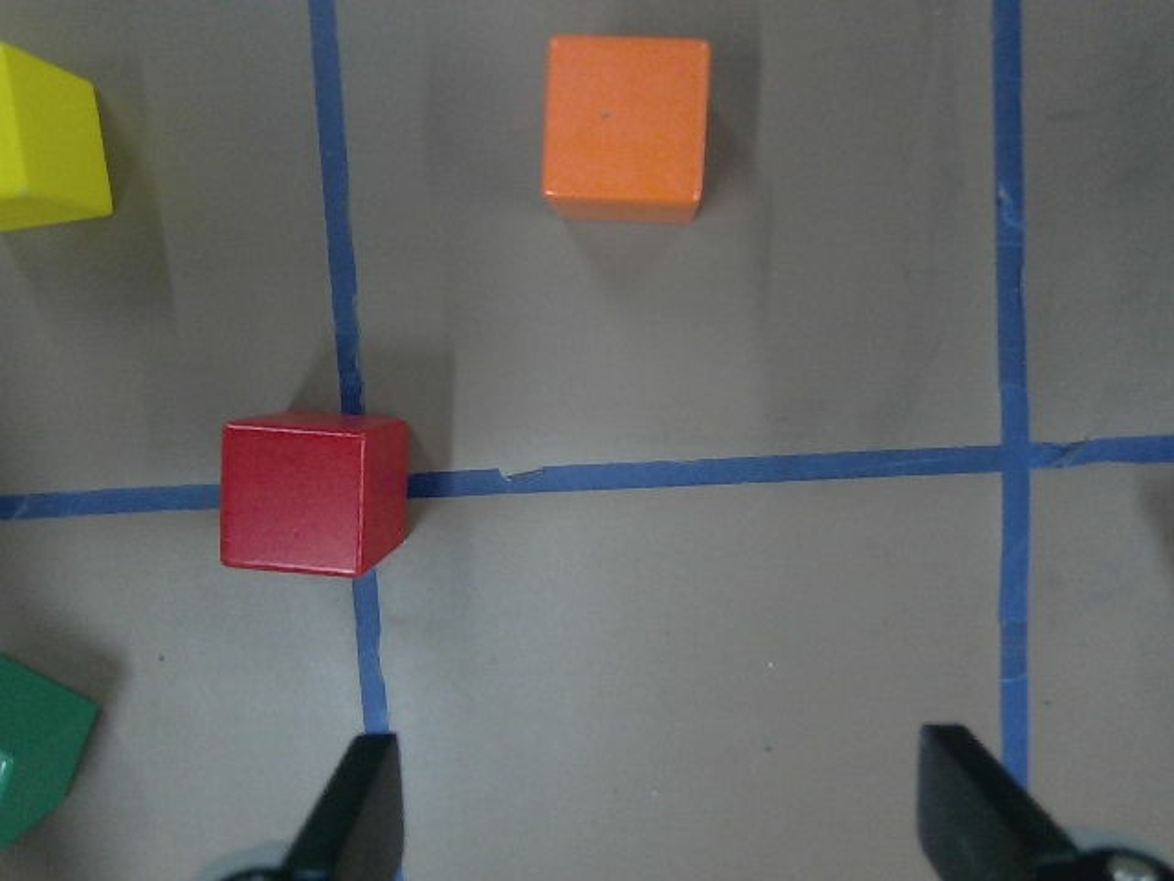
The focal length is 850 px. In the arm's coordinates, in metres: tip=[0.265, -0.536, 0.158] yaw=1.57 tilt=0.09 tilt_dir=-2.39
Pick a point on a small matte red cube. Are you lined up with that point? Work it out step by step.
Small matte red cube: pixel (312, 481)
Where the gripper would land: (651, 573)
Gap right in the image ≈ -0.109 m
Gap up in the image ≈ 0.042 m
Image right, in the arm's axes = (cos(yaw), sin(yaw)) = (cos(1.57), sin(1.57)) = (0.001, 1.000)
Image up, in the arm's axes = (-sin(yaw), cos(yaw)) = (-1.000, 0.001)
Move = gap right × image right + gap up × image up = -0.109 × (0.001, 1.000) + 0.042 × (-1.000, 0.001) = (-0.042, -0.109) m
Goal = tip + move = (0.265, -0.536) + (-0.042, -0.109) = (0.223, -0.645) m
Distance to move = √((-0.042)² + (-0.109)²) = 0.117 m
Lined up (within 0.02 m)? 0.117 ≥ 0.02, so no
